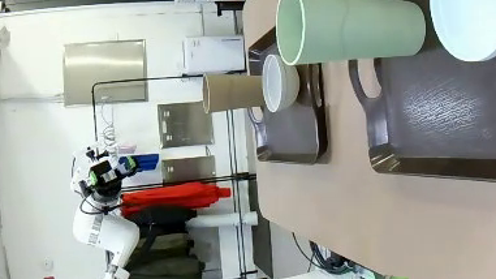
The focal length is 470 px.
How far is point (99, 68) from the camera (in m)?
4.937
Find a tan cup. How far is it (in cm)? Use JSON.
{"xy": [224, 91], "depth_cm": 99.6}
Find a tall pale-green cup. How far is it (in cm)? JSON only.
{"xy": [324, 26], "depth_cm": 46.3}
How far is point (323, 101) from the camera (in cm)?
81.9
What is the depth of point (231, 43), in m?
5.321
